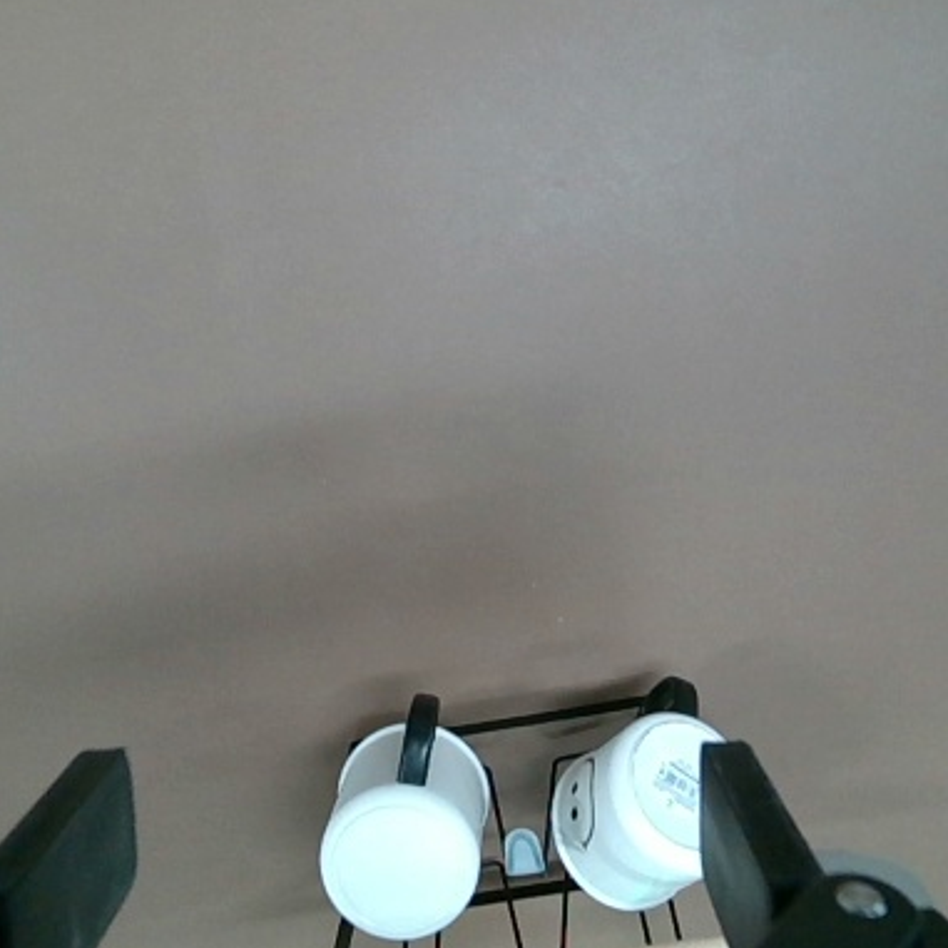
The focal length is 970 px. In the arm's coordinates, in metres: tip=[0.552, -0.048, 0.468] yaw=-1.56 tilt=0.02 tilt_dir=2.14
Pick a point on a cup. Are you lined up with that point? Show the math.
Cup: at (401, 849)
Going straight down, the gripper lands at: (473, 411)
Error right in the image ~ -0.038 m
Error up in the image ~ -0.223 m
Image right, in the arm's axes = (cos(yaw), sin(yaw)) = (cos(-1.56), sin(-1.56)) = (0.011, -1.000)
Image up, in the arm's axes = (-sin(yaw), cos(yaw)) = (1.000, 0.011)
Move = error right * image right + error up * image up = -0.038 * (0.011, -1.000) + (-0.223) * (1.000, 0.011) = (-0.223, 0.036) m
Target = tip + move = (0.552, -0.048) + (-0.223, 0.036) = (0.329, -0.012) m
Distance to move = sqrt((-0.223)**2 + 0.036**2) = 0.226 m
Lined up (within 0.02 m)? 0.226 >= 0.02, so no
